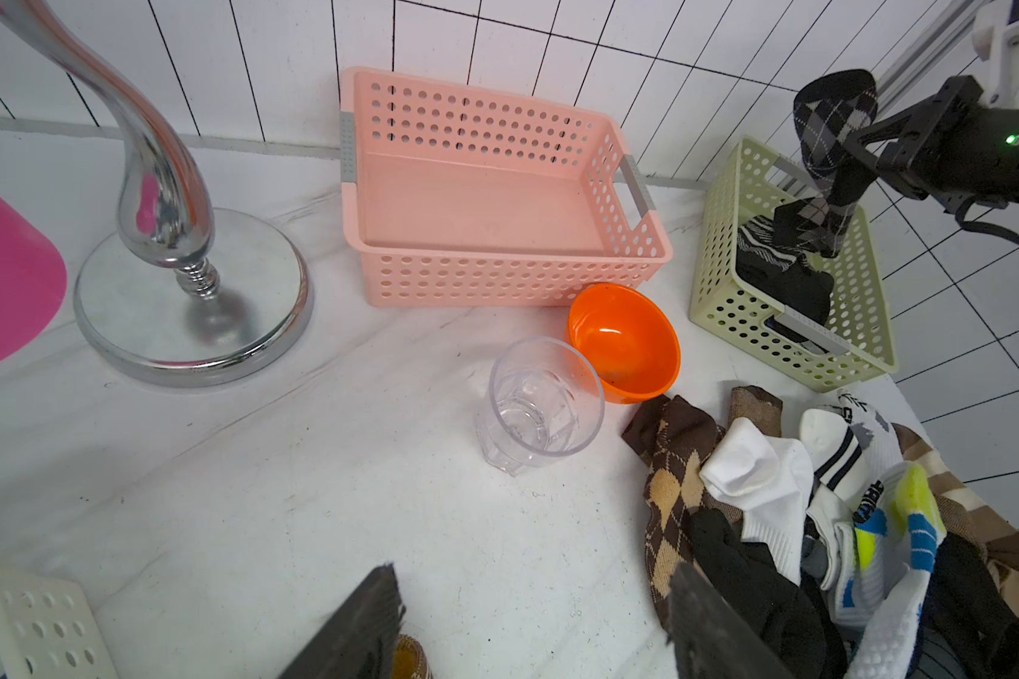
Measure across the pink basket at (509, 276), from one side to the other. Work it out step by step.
Physical span ≈ 22.3 cm
Edges: (506, 93), (507, 305)
Apparent span = √((507 - 506)² + (305 - 93)²) = 212 px
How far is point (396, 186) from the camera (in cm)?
42.5
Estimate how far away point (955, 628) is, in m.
0.342
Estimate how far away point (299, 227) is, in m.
0.372
